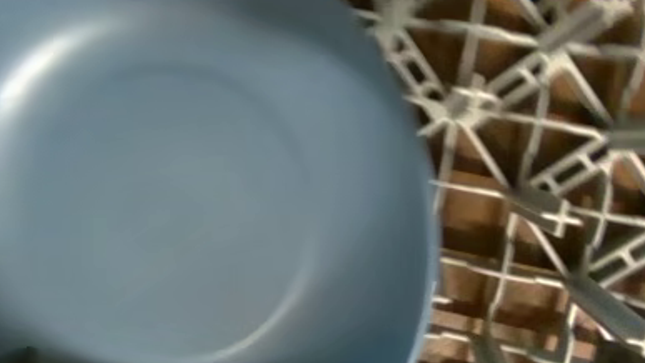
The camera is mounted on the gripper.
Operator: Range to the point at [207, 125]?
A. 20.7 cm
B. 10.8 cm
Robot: A
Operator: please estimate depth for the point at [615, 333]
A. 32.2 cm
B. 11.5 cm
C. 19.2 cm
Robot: C
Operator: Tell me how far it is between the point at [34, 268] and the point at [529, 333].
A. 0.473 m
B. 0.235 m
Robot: B
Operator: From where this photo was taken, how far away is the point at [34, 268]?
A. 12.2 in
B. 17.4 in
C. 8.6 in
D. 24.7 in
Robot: C
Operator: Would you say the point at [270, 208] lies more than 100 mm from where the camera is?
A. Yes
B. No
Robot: A
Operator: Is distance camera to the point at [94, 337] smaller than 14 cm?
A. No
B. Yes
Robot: A
